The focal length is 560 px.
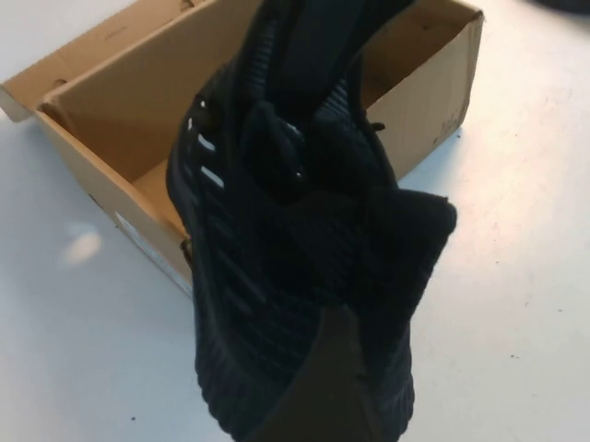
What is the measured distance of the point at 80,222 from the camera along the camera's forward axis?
54.8 cm

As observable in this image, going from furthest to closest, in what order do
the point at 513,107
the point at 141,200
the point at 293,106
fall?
the point at 513,107
the point at 141,200
the point at 293,106

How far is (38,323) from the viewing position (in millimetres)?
487

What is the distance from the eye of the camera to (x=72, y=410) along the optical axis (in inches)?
17.21

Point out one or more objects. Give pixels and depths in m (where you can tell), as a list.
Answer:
- shoe (277, 277)
- open brown box (121, 102): 0.506 m

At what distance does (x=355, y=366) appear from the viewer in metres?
0.091

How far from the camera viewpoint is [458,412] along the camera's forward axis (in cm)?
38.7

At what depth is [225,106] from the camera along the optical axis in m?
0.209

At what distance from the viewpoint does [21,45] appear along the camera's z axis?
63.7 centimetres

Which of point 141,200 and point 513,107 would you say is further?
point 513,107

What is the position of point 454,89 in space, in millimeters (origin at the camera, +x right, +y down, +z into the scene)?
(144, -127, 495)

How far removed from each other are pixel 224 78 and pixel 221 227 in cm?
5.8

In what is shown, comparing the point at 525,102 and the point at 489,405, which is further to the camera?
the point at 525,102

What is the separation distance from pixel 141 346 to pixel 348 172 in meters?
0.312

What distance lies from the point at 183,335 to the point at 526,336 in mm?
265

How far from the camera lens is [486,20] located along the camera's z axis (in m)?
0.632

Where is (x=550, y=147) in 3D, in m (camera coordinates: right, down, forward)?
(0.236, -0.078, 0.513)

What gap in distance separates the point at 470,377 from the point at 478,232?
127 mm
